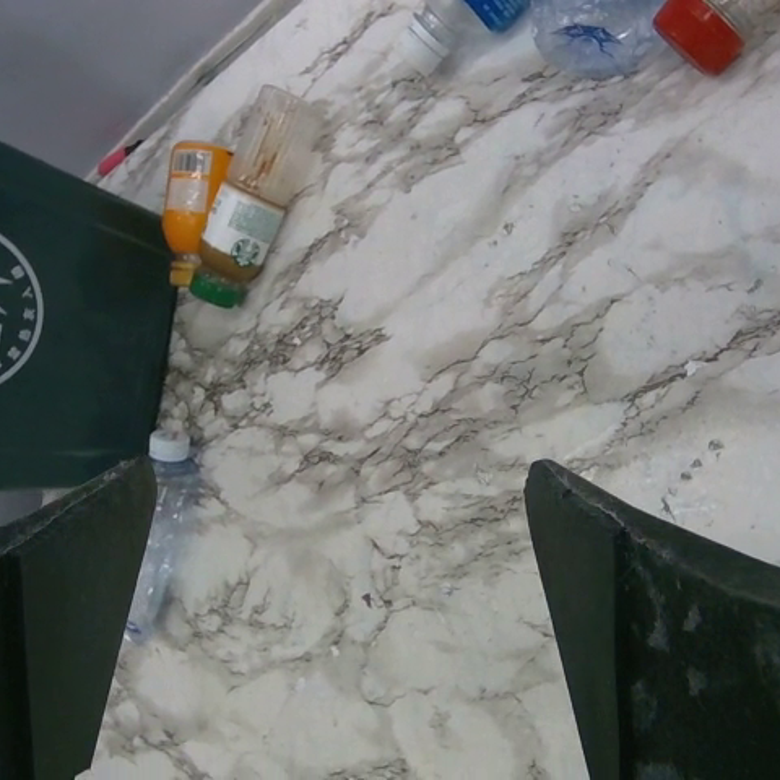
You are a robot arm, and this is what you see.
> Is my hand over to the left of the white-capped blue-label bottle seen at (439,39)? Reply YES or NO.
YES
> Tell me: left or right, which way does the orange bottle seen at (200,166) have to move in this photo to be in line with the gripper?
right
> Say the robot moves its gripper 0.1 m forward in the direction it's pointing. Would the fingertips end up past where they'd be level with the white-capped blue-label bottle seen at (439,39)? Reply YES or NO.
NO
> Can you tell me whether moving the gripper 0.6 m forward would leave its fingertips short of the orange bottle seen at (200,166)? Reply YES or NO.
NO
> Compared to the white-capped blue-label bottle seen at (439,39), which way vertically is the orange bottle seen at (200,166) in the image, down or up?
down
